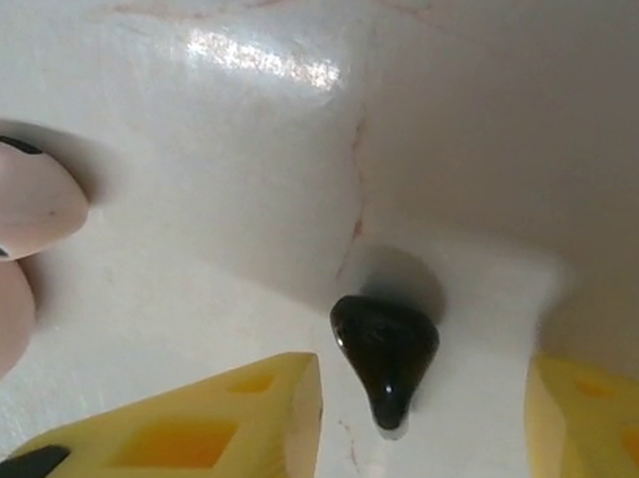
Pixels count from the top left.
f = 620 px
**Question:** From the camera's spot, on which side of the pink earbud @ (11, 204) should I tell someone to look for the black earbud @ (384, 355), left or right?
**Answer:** right

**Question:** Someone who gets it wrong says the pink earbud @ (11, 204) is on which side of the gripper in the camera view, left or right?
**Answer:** right

